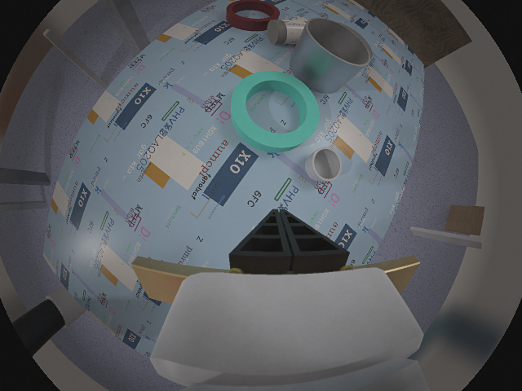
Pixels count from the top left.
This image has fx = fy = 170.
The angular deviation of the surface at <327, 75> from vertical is 1 degree.
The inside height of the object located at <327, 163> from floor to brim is 2.4 cm.
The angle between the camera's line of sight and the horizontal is 82 degrees.
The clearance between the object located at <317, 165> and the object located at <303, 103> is 1.7 cm.
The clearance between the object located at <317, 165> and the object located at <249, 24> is 24.0 cm.
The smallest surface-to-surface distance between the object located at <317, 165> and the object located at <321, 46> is 9.7 cm.
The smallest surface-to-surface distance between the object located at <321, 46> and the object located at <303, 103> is 1.8 cm.
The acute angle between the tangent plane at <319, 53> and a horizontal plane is 90 degrees.
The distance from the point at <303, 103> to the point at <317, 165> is 8.5 cm.
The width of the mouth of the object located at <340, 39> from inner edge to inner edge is 9.2 cm.
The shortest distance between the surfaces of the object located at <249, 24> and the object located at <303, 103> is 12.3 cm.
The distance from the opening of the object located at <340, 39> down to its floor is 7.7 cm.
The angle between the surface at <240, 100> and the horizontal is 0 degrees.
